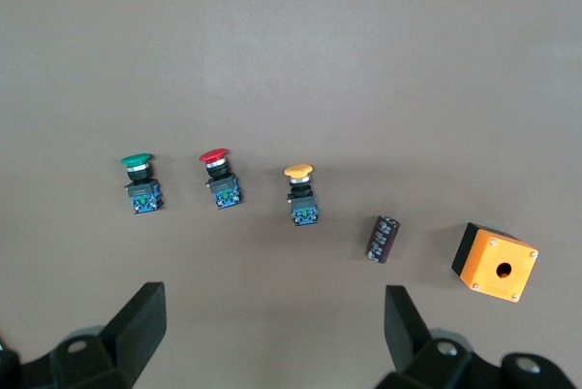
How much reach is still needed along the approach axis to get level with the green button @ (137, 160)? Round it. 34cm
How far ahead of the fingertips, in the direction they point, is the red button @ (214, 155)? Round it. 34cm
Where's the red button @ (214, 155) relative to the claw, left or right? left
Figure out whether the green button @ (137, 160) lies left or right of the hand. left
